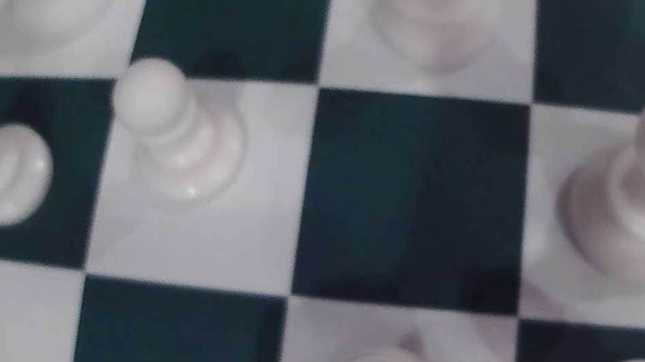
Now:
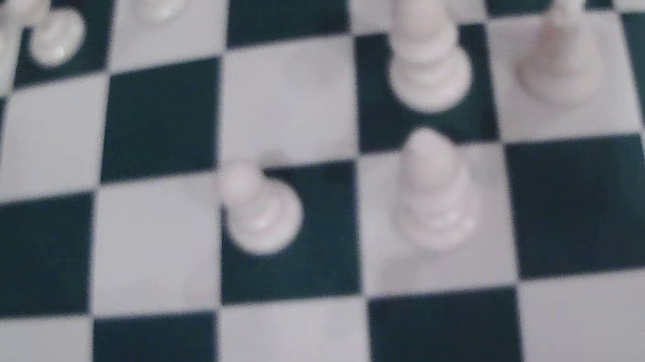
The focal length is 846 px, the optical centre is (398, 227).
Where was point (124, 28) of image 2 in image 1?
[122, 191]
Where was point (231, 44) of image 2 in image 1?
[309, 282]
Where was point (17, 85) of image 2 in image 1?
out of view
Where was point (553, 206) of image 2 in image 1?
out of view
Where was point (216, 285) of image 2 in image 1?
out of view
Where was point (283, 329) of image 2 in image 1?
out of view
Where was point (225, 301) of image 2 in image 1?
out of view
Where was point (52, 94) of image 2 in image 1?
out of view
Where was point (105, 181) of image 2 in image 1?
out of view
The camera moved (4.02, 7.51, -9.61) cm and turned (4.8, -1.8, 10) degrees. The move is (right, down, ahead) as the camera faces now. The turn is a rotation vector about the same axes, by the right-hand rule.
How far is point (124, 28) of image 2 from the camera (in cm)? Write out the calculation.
Match in image 1: (122, 191)
Lens distortion: too large to triangulate
Depth by eye ≈ 24.0 cm
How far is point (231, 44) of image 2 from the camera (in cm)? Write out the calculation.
Match in image 1: (309, 282)
Lens distortion: too large to triangulate
Depth by eye ≈ 23.2 cm
